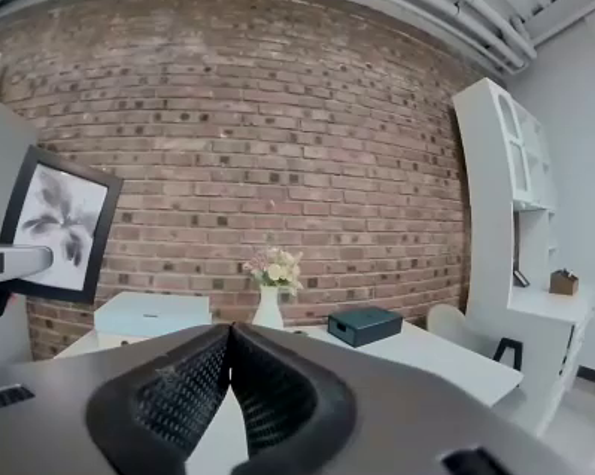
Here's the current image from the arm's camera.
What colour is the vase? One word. White
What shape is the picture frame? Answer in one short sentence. The picture frame is rectangular.
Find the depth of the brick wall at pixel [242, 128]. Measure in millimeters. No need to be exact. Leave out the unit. 846
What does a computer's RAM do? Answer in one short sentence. RAM temporarily holds the data and programs a computer is currently using.
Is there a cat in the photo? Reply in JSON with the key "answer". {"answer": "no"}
